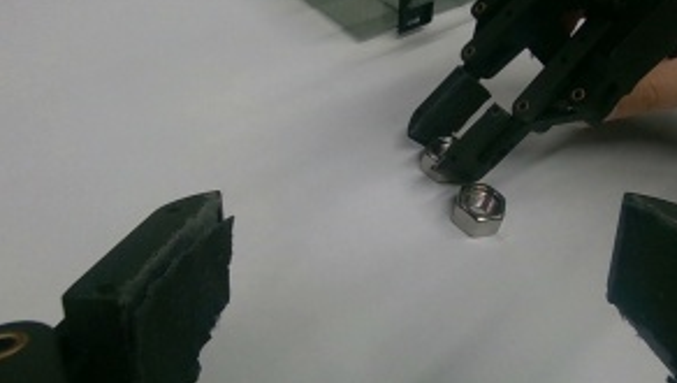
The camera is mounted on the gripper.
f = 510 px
Query: Locate the held nut with one point.
Result: (434, 156)
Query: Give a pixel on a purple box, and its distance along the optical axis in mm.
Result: I'd need a view that shows the purple box, and this one doesn't.
Query: The point at (304, 128) is how far from the point at (460, 110)? A rough figure will do. Tell me briefly.
Result: About 79 mm, straight-line.
